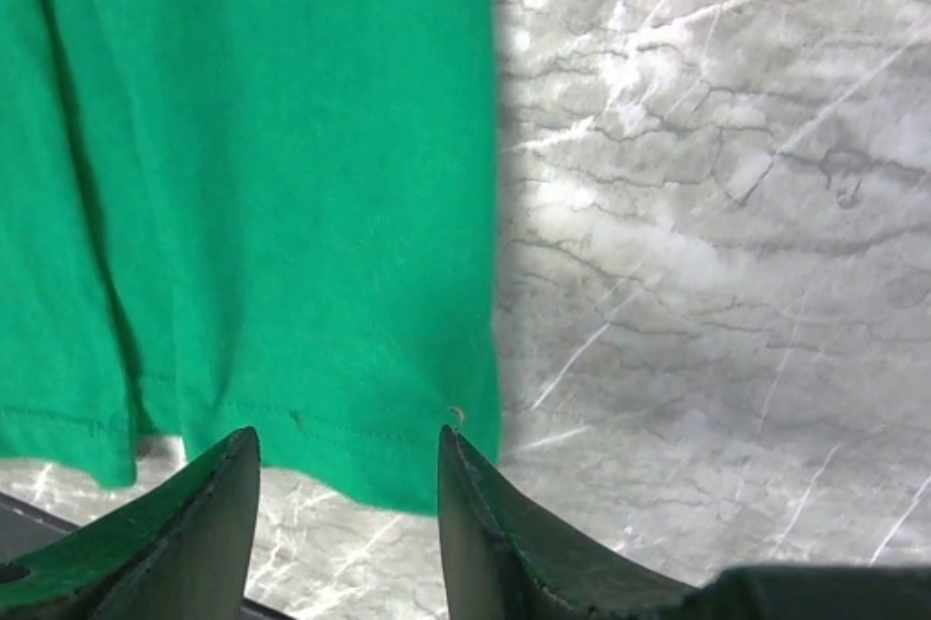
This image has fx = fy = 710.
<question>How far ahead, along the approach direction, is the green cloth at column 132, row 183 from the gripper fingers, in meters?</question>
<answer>0.084</answer>
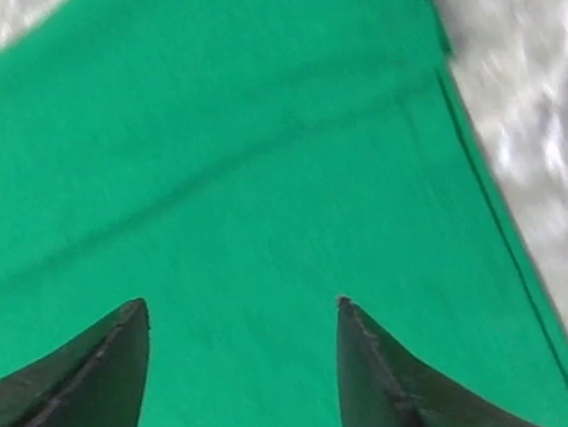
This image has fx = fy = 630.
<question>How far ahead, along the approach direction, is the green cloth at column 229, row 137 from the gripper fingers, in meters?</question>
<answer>0.117</answer>
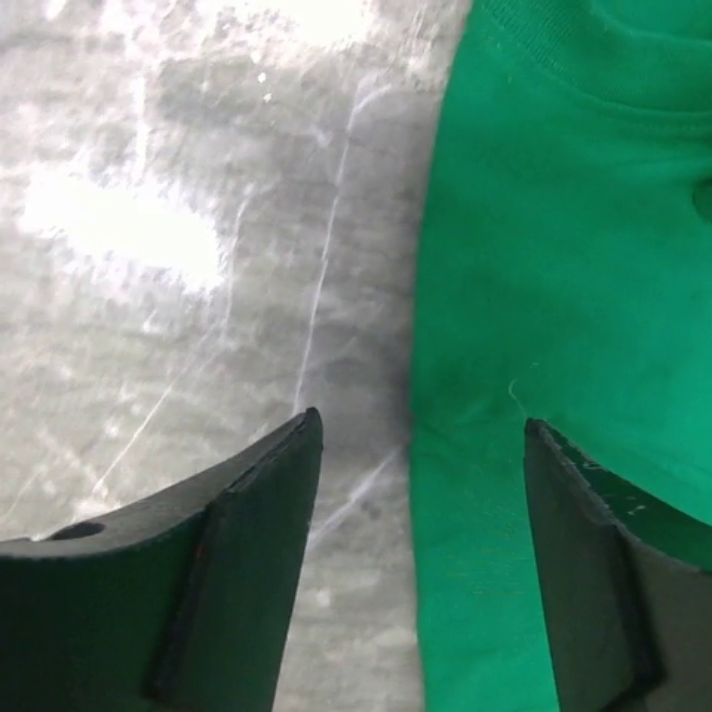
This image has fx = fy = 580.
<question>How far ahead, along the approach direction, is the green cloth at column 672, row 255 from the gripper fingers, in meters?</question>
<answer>0.053</answer>
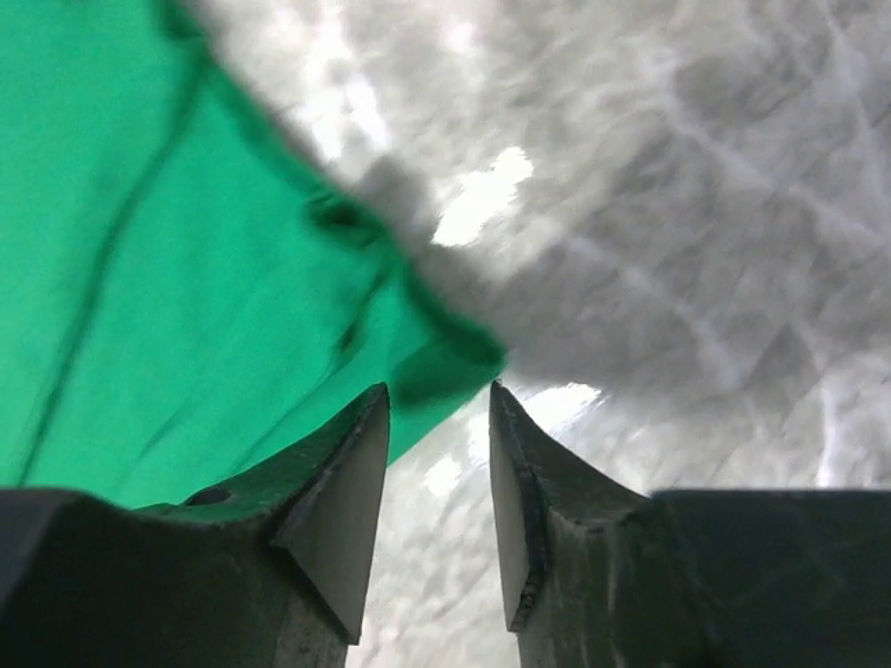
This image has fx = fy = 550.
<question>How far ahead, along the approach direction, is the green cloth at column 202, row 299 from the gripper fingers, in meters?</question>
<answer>0.045</answer>
